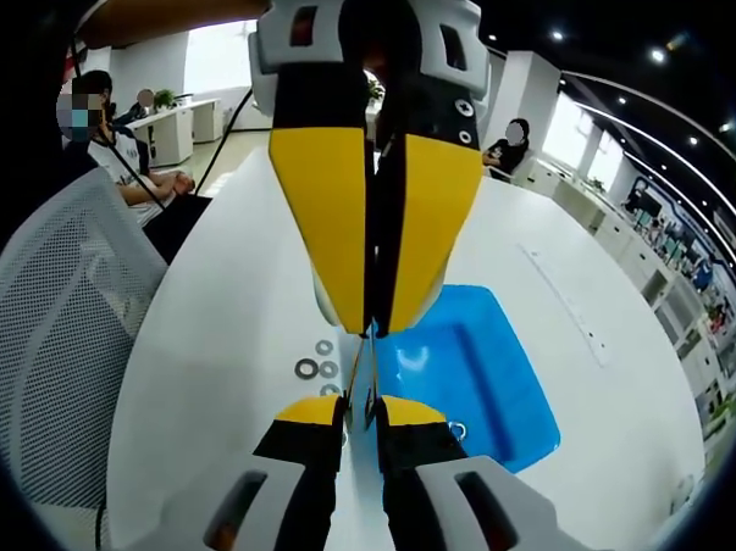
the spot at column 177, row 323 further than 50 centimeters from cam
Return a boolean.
False
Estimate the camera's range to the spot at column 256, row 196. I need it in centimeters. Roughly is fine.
Approximately 41 centimeters
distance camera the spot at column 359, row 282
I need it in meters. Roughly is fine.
Approximately 0.06 meters
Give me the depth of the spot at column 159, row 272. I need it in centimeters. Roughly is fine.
Approximately 24 centimeters
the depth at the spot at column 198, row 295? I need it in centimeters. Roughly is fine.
Approximately 23 centimeters
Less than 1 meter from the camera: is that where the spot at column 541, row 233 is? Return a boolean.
True
